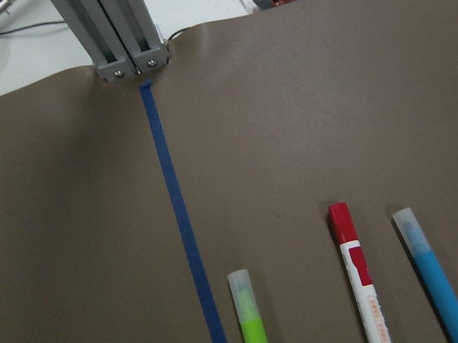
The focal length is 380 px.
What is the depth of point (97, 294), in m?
0.29
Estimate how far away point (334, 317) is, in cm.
27.7
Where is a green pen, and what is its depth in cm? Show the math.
Location: (249, 318)
Edge pixels: (236, 310), (256, 305)
Size in the image = sqrt((256 - 236)**2 + (310 - 305)**2) = 21 px
Physical size ~ 1.5 cm
Depth = focal length * physical size / size in the image = 380 * 1.5 / 21 = 27.1 cm
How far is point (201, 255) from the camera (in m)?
0.30
